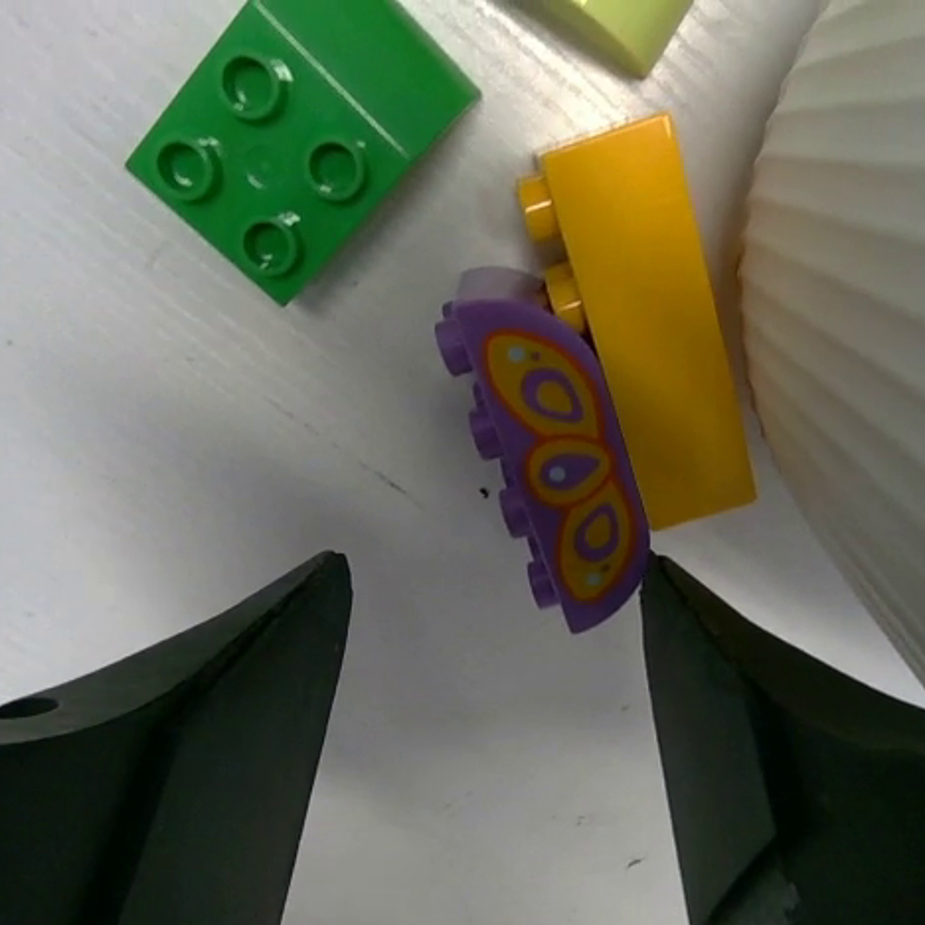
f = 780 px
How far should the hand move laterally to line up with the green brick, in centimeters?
Left: 2.6 cm
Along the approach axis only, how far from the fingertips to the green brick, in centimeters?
3.7 cm
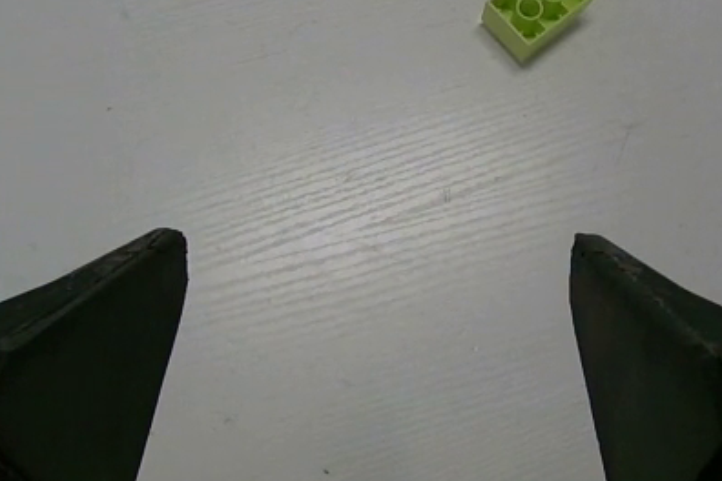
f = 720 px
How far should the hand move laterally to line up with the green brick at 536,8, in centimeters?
Right: 7.2 cm
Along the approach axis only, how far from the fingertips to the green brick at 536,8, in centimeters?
20.7 cm
